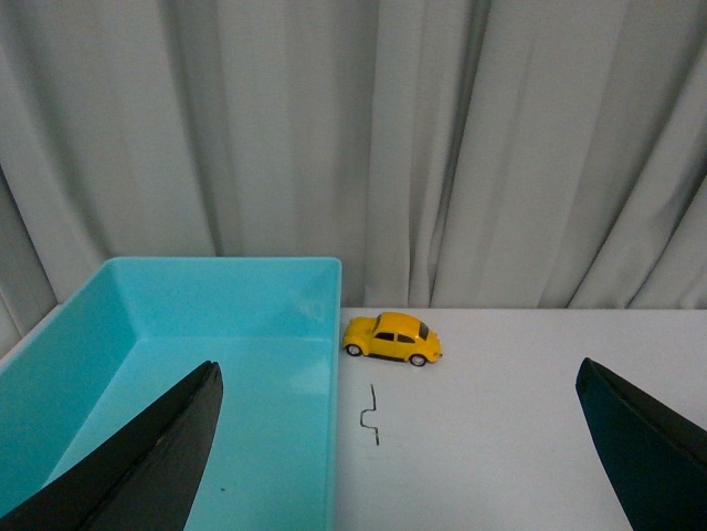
### Give a pixel on the beetle, and its distance along the optical axis in inches.
(392, 340), 18.0 in

### Point (90, 31) — depth? In inches, please.
About 15.5 in.

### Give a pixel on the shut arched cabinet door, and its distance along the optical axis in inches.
Shut arched cabinet door not visible.

